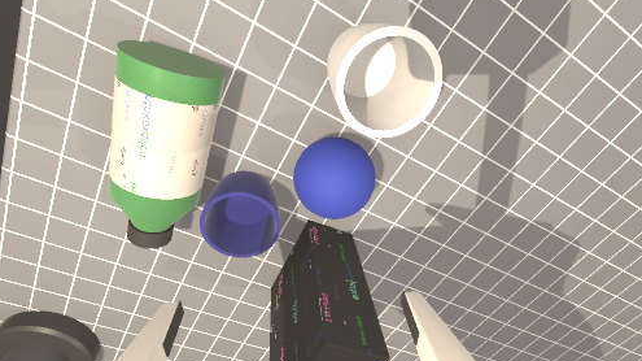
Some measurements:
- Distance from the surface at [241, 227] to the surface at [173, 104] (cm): 12.3
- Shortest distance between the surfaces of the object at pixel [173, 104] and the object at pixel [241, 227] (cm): 0.5
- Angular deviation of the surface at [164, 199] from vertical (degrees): 68
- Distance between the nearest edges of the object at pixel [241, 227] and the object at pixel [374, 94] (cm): 7.7
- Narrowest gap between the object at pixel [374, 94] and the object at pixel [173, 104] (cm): 6.0
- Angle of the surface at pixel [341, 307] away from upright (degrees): 0
